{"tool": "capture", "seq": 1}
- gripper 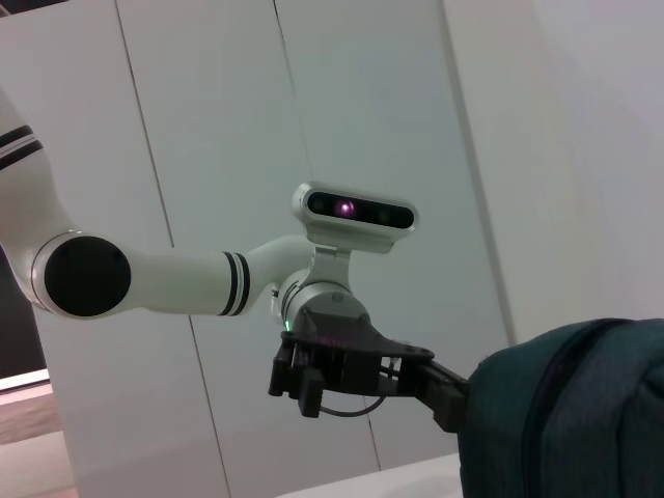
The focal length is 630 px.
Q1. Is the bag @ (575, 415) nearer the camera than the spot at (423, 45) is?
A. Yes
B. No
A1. A

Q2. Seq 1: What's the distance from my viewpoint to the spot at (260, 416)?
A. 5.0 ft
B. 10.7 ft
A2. A

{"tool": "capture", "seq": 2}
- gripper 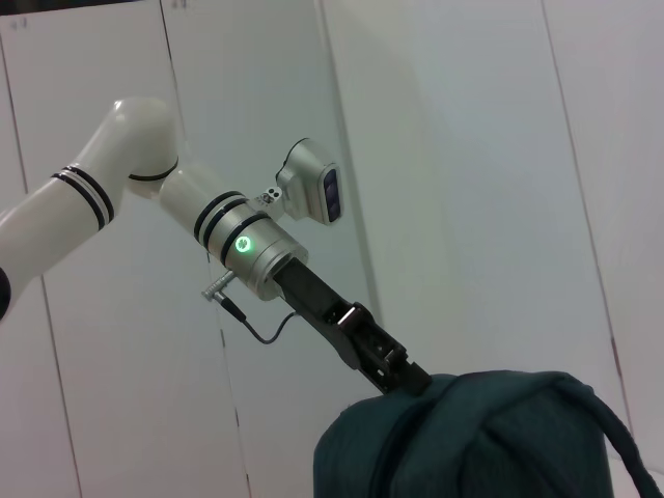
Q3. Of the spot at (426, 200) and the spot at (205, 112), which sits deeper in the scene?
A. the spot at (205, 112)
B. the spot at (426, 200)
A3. A

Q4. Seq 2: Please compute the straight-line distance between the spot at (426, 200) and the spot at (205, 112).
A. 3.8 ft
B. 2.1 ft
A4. B

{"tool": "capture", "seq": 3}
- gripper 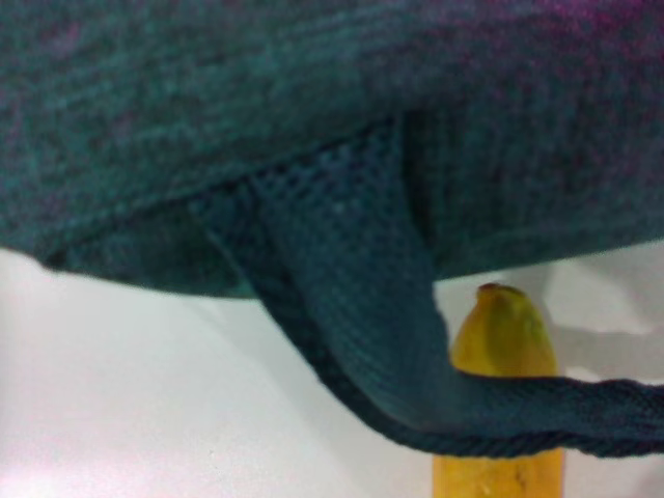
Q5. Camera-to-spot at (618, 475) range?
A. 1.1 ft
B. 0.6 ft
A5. B

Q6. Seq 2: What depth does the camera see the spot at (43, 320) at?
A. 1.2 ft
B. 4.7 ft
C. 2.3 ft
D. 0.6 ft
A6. B

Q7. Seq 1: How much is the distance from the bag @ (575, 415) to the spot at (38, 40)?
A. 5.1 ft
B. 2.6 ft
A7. A

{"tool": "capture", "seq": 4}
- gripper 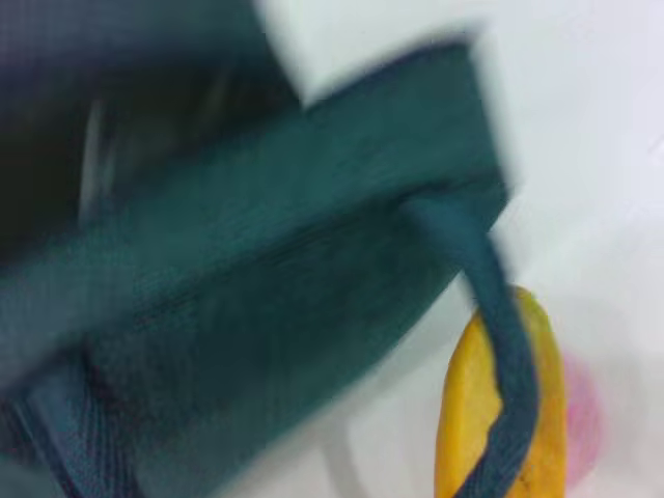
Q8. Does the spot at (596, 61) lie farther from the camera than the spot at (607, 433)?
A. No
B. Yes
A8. B

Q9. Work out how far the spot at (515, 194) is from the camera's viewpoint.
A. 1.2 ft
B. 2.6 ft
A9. A

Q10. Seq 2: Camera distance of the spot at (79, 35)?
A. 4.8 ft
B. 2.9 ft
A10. A

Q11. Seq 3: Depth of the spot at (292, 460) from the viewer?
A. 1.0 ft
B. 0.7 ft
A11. B

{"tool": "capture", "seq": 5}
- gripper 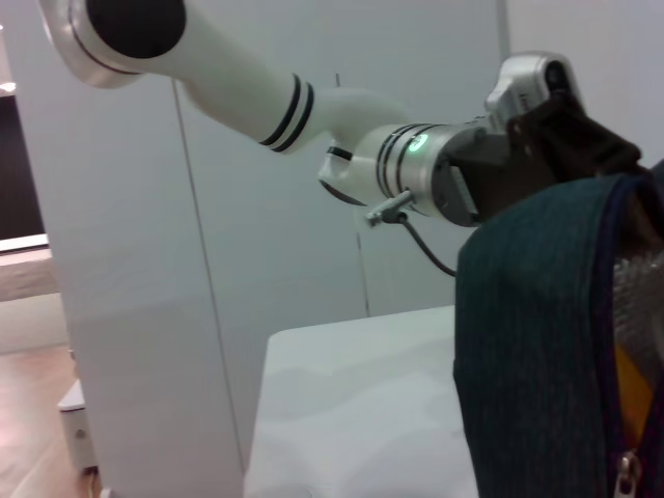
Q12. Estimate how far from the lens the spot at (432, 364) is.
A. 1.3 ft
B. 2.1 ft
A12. B

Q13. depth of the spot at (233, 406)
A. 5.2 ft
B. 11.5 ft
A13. A

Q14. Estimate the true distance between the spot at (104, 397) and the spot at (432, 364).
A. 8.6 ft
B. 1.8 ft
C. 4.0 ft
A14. C

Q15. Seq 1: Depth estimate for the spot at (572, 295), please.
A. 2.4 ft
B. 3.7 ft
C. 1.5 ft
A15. B

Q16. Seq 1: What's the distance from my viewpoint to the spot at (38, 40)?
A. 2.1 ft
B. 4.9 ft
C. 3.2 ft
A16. B

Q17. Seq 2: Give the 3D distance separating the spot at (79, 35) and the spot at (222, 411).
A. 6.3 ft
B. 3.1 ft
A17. B

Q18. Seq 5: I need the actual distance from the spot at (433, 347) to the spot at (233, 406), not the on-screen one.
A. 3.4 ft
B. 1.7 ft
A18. A

